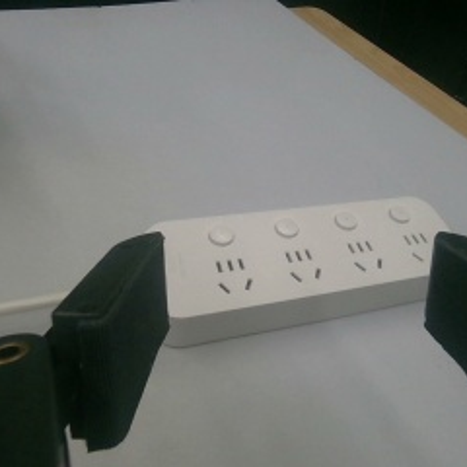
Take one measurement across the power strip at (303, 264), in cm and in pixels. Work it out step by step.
Physical span ≈ 7.4 cm
Edge pixels: (295, 208), (311, 320)
Apparent span = √((311 - 295)² + (320 - 208)²) = 113 px
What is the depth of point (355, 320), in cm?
26.9
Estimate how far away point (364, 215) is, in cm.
28.9
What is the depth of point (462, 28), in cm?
172.0
